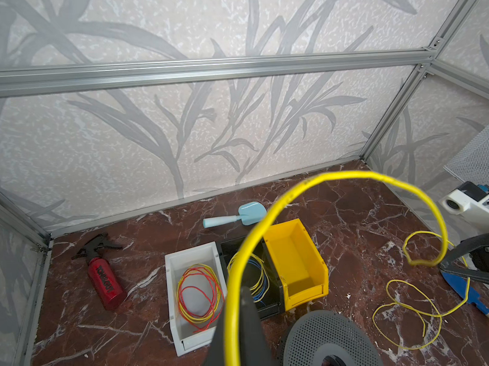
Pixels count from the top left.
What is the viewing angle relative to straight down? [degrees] 42
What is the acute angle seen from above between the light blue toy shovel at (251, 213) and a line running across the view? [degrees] 22
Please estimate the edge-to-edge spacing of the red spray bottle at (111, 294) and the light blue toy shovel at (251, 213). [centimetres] 22.0
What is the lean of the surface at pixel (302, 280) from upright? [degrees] 90
